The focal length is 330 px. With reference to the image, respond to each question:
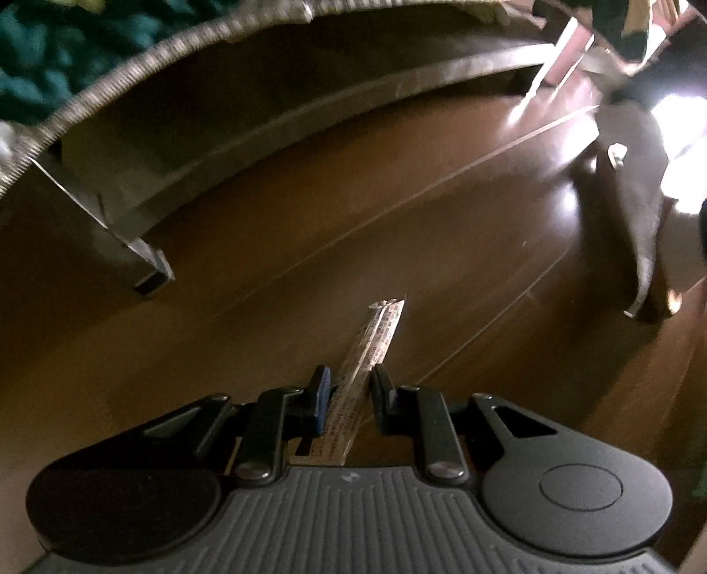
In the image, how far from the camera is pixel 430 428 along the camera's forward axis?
0.075 metres

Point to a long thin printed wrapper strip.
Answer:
(368, 353)

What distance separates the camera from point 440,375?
0.274 meters

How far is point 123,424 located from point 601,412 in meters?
0.495

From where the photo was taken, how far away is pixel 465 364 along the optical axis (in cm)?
28.0

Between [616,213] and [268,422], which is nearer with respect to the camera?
[268,422]

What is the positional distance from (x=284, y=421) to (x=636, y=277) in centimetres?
48.2

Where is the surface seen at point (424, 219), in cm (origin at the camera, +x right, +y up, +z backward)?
(7.1, 7.5, -31.6)

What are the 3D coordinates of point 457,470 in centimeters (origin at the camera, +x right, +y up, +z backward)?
(2.1, -3.6, -5.8)

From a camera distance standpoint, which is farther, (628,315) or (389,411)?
(628,315)

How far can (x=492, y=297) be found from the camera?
301 millimetres

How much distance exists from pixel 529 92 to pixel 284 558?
0.591 meters

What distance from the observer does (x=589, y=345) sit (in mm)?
299

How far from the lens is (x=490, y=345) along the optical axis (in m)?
0.288

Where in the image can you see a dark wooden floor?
(309, 212)

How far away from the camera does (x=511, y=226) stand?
32.6 cm

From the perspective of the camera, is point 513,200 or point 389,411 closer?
point 389,411

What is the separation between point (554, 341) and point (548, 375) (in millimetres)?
37

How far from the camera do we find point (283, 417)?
83 millimetres
